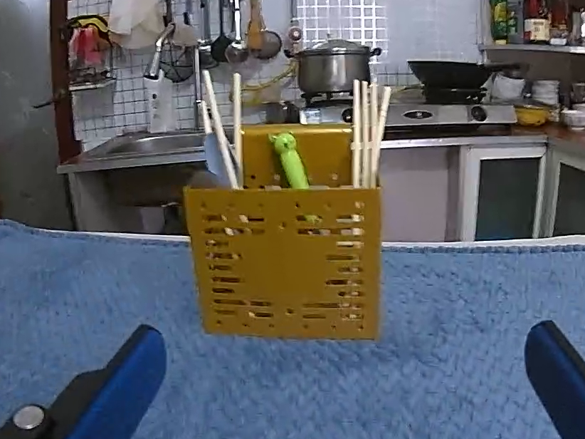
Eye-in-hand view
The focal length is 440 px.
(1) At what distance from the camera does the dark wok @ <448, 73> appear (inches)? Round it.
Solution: 56 inches.
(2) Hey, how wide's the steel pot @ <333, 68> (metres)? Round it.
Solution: 0.17 metres.
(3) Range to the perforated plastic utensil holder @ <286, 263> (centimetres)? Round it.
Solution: 34 centimetres.
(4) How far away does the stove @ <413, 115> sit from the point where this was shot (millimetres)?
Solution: 1305 millimetres.
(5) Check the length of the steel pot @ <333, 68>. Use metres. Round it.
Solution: 0.25 metres.
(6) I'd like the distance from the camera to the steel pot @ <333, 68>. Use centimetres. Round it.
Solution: 134 centimetres.
